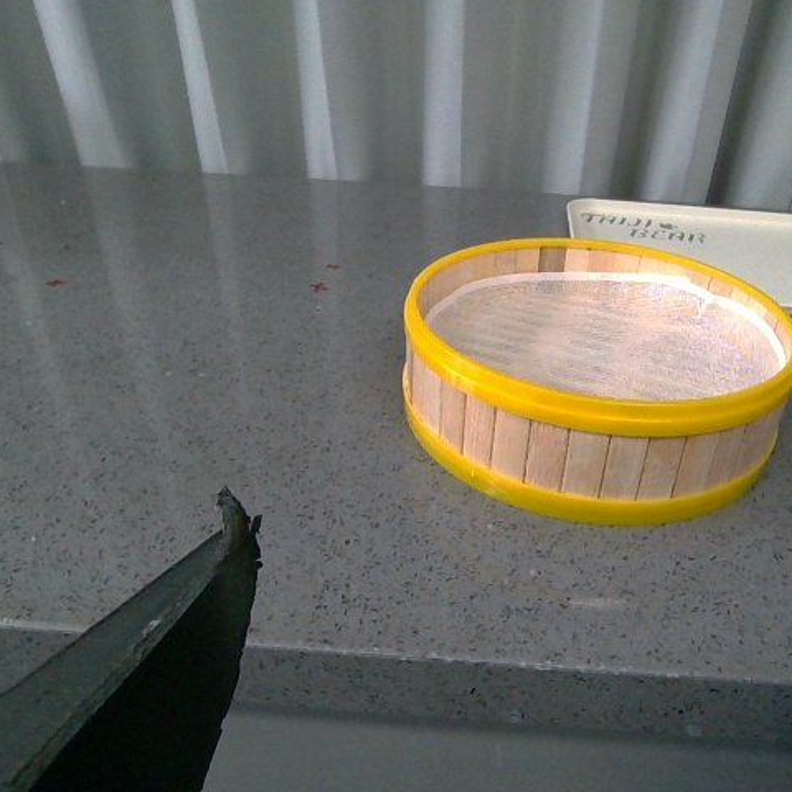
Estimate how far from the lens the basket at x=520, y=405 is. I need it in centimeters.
29cm
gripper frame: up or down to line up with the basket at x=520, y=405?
down
